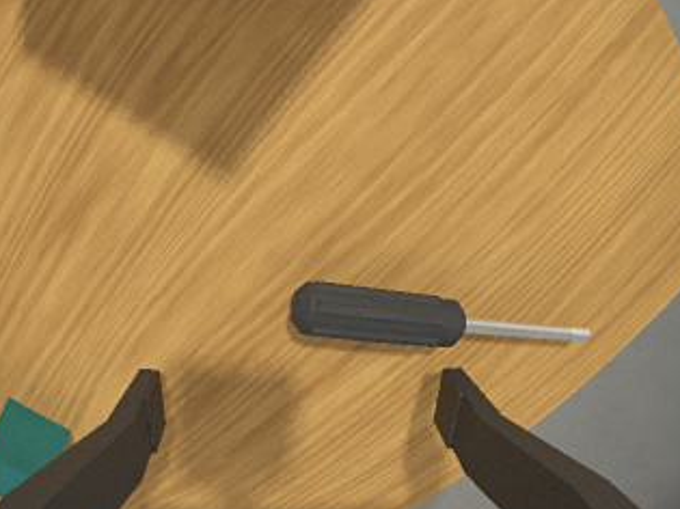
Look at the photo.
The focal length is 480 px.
The screwdriver located at (402, 318) appears at a camera distance of 130 mm.
The segment joining the screwdriver located at (402, 318) and the cube located at (18, 449) has a length of 137 mm.
As for the point at (329, 505) and the point at (59, 339), the farther away is the point at (329, 505).
